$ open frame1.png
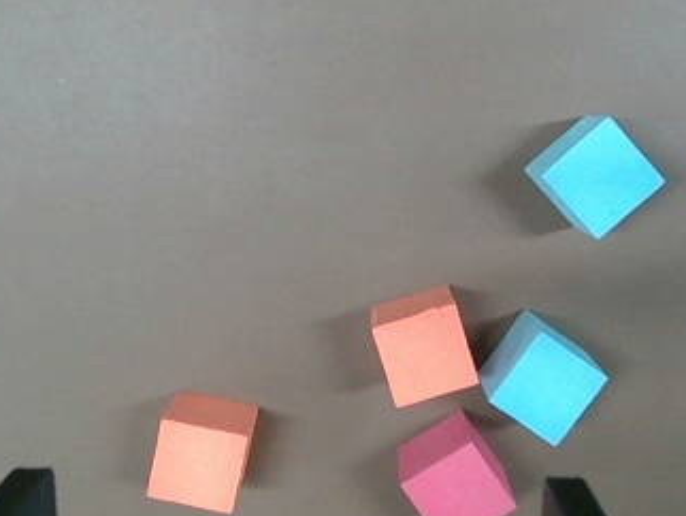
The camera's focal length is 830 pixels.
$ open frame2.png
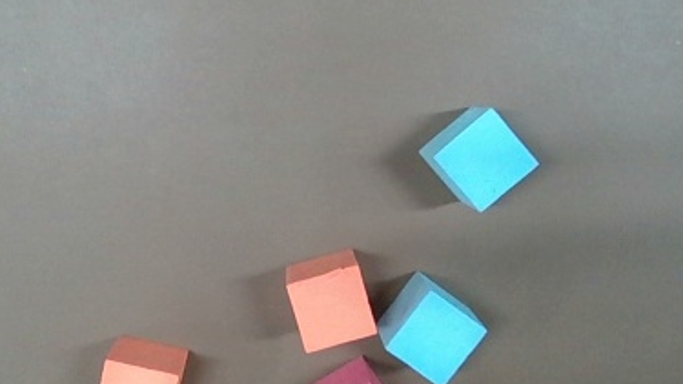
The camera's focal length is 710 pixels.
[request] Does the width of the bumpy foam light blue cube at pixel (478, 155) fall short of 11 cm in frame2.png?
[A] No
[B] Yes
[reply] B
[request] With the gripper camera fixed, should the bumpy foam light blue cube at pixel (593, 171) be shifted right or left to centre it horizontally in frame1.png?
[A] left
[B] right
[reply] A
